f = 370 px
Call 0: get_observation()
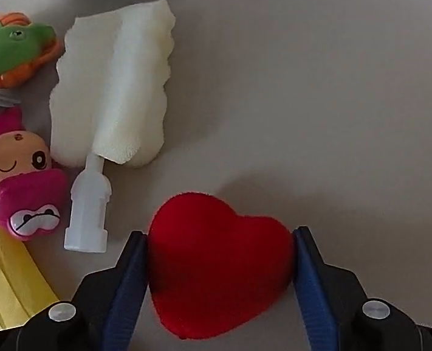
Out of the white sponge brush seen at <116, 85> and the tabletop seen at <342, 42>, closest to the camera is the white sponge brush.
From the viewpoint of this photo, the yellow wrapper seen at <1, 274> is 5in away.
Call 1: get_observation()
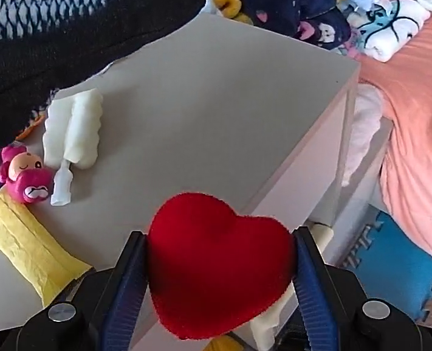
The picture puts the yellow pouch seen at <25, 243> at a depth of 10in.
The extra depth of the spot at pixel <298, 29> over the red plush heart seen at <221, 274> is 17in.
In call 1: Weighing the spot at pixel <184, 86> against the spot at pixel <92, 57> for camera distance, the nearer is the spot at pixel <92, 57>.
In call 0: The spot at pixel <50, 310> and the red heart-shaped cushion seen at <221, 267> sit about 2in from each other.
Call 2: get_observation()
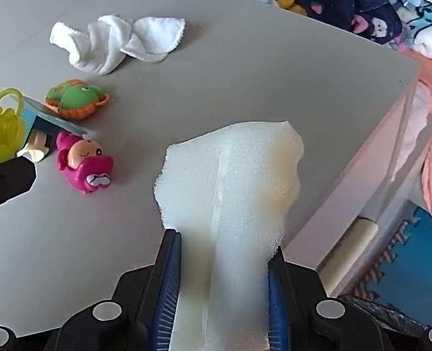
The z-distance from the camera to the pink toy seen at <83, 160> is 11in.
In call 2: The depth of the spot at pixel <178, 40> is 15in.
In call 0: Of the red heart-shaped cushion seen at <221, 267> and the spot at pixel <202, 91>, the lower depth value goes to the red heart-shaped cushion seen at <221, 267>.
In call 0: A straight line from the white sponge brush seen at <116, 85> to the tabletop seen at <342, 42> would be 4in long.
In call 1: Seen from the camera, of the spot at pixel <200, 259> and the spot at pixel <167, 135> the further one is the spot at pixel <167, 135>.
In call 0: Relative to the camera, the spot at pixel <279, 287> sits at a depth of 5in.
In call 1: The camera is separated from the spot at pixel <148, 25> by 6in.
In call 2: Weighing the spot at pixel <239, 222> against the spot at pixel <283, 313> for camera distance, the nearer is the spot at pixel <283, 313>.
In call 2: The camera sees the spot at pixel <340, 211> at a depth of 13in.
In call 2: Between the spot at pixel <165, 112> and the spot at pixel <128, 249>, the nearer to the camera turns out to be the spot at pixel <128, 249>.
